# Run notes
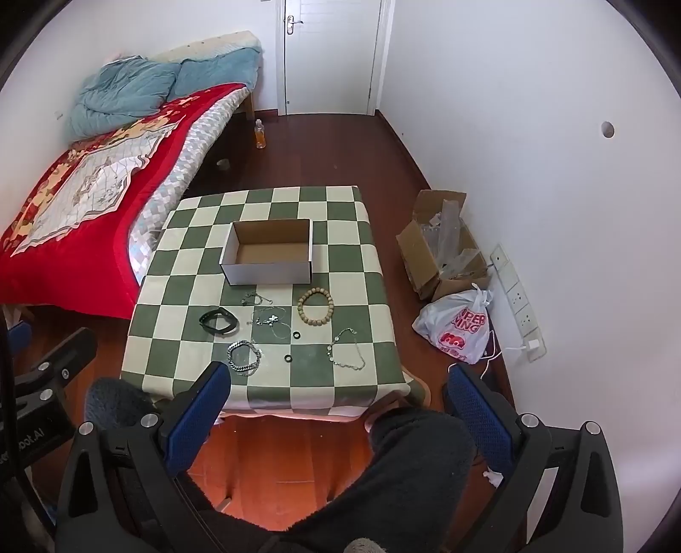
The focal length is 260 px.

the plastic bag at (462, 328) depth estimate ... 81.5 cm.
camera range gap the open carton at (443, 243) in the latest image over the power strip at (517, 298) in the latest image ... 29.3 cm.
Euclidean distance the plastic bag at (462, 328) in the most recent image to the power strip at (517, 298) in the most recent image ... 23.9 cm.
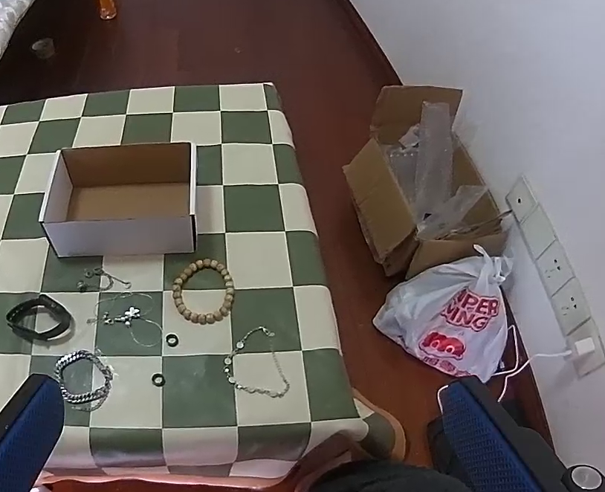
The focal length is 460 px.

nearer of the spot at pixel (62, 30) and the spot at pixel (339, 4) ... The spot at pixel (62, 30).
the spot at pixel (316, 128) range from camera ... 140.9 cm.
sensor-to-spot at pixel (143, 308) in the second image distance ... 49.6 cm.
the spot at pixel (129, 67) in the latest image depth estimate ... 147.4 cm.
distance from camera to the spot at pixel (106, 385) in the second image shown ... 43.6 cm.
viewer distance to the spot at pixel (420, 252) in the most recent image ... 96.0 cm.
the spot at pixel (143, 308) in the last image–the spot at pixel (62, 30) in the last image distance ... 169.1 cm.
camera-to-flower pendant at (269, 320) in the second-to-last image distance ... 49.4 cm.
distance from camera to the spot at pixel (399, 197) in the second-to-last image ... 146.1 cm.
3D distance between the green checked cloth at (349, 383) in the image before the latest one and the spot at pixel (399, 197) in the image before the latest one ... 129.1 cm.
